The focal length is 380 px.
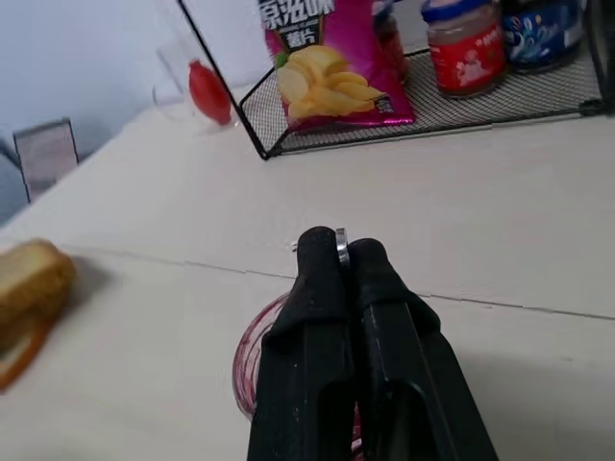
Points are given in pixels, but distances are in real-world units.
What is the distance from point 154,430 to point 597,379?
22.3cm

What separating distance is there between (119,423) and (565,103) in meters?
0.384

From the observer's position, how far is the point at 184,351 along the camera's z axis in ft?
0.833

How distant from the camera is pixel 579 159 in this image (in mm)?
242

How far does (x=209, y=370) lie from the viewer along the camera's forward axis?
234mm

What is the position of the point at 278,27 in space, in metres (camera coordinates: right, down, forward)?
(-0.023, -0.182, 0.336)

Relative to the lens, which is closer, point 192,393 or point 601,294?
point 601,294

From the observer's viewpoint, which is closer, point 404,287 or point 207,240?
point 404,287

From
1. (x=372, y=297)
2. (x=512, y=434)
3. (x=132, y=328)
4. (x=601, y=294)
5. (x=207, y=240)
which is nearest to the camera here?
(x=372, y=297)

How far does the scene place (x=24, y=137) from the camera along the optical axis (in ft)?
3.475

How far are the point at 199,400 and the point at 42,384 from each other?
15.9 cm

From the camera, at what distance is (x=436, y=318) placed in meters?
0.071

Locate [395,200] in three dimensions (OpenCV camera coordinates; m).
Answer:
(0.070, -0.022, 0.286)

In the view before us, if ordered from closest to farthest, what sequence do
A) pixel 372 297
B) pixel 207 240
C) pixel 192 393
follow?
pixel 372 297 → pixel 192 393 → pixel 207 240

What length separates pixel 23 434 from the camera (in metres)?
0.256

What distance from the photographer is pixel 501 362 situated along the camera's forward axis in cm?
17.0

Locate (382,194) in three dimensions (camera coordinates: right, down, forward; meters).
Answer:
(0.063, -0.028, 0.297)

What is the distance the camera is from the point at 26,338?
32.3cm

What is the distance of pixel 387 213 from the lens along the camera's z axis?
0.914 ft

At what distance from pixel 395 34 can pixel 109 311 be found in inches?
15.50

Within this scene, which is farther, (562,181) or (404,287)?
(562,181)

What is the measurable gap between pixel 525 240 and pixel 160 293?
0.272m

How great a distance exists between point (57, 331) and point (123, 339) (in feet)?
0.312
